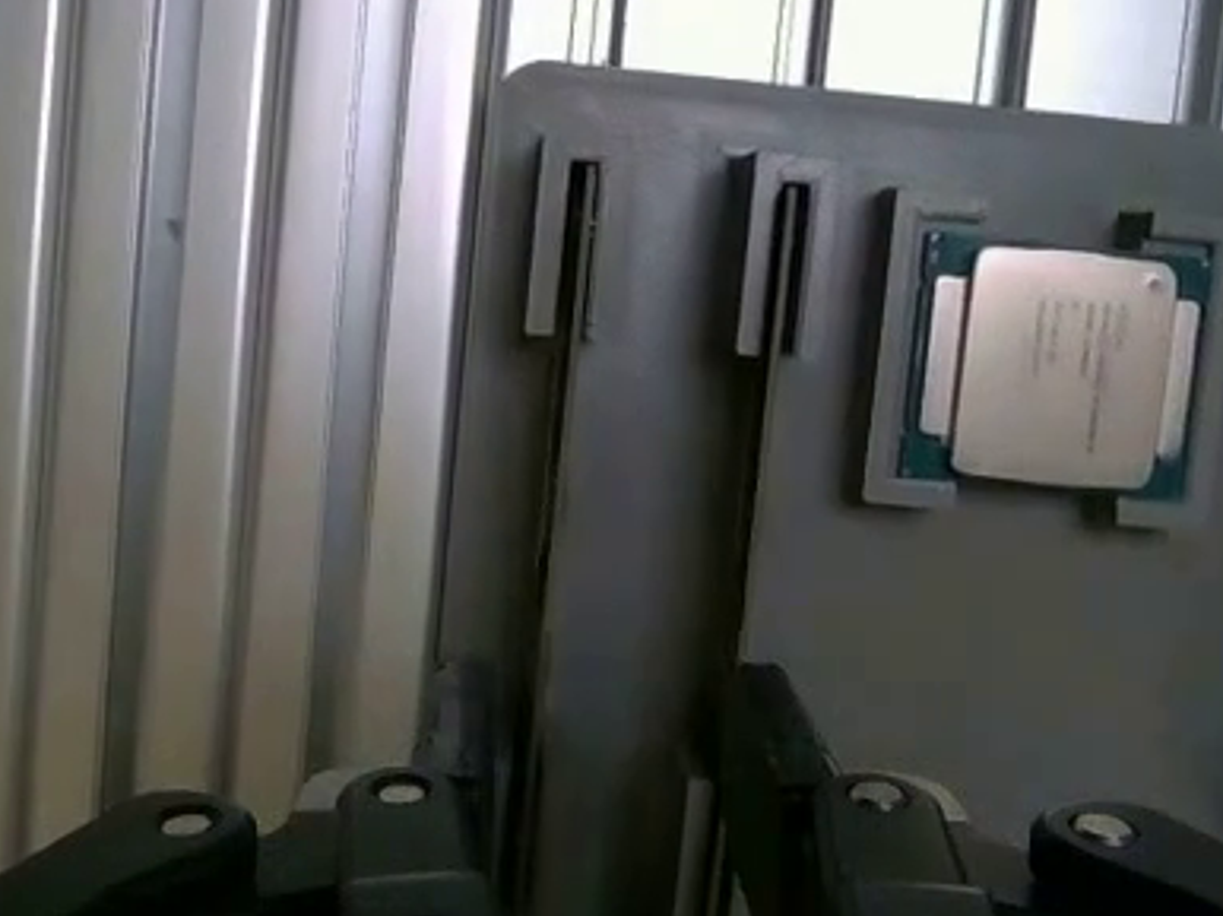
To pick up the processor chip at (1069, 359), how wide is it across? 1.6 inches
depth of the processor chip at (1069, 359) 8.8 inches
